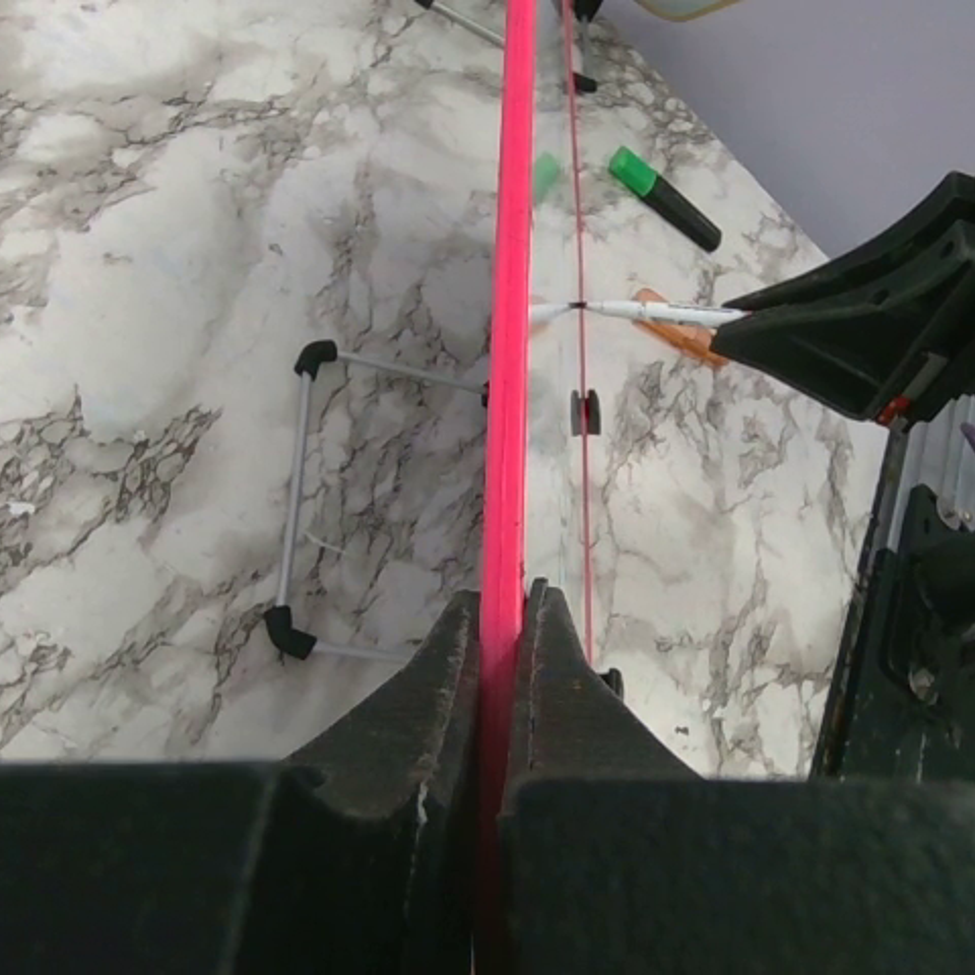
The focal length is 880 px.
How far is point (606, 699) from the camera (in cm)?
9.5
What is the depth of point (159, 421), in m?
0.371
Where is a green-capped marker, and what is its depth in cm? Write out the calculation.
Position in the image: (632, 171)
Edge pixels: (614, 156), (718, 245)
Size in pixels = sqrt((718 - 614)**2 + (245 - 156)**2) = 137 px
Physical size ~ 10.5 cm
Distance from the camera = focal length * physical size / size in pixels = 880 * 10.5 / 137 = 67.4 cm
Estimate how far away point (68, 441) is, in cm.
34.6
